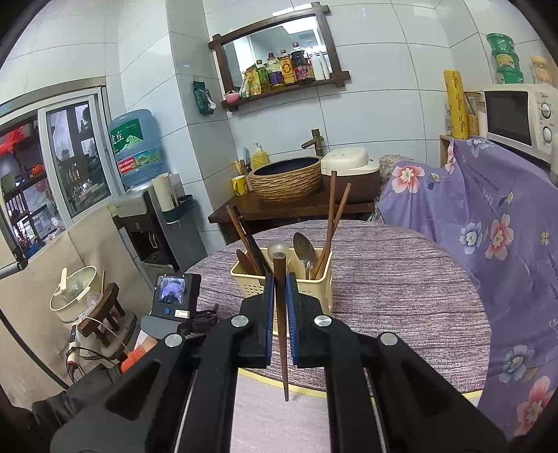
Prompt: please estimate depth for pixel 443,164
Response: About 0.943 meters from the camera.

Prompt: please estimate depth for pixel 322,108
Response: About 1.060 meters from the camera.

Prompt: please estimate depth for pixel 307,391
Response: About 0.247 meters from the camera.

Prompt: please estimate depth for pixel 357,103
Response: About 0.988 meters from the camera.

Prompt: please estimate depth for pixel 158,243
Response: About 0.973 meters from the camera.

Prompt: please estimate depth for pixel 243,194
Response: About 1.245 meters from the camera.

